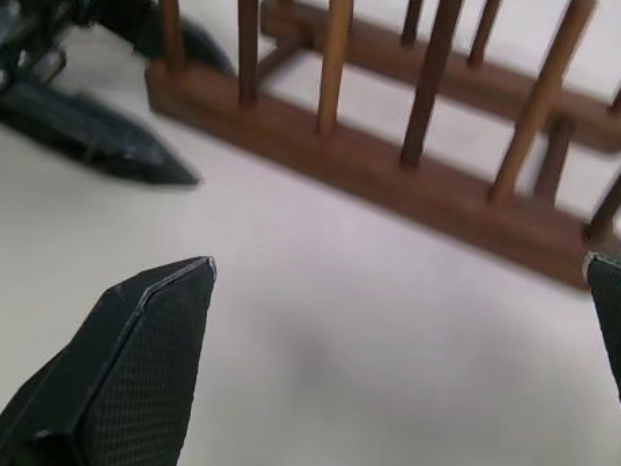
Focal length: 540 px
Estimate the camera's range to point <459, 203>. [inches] 7.9
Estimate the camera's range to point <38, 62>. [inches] 8.8
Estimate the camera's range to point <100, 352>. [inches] 2.6
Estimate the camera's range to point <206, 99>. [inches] 9.2
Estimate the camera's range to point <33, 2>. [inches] 7.9
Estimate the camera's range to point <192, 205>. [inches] 8.4
